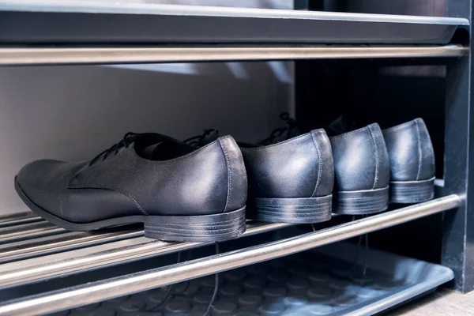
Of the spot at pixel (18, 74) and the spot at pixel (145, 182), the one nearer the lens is the spot at pixel (145, 182).
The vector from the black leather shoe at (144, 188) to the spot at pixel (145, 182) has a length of 0.008 meters.
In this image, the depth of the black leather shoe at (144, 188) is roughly 0.925 meters.
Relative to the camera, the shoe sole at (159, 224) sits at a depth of 0.924 meters.
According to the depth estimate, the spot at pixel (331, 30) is 0.952 meters from the camera.
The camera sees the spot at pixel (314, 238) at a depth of 0.959 meters.
